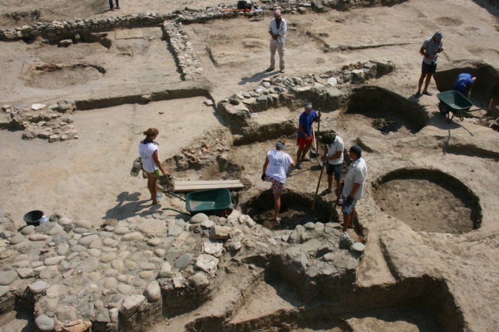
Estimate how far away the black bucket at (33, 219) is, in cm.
739.1
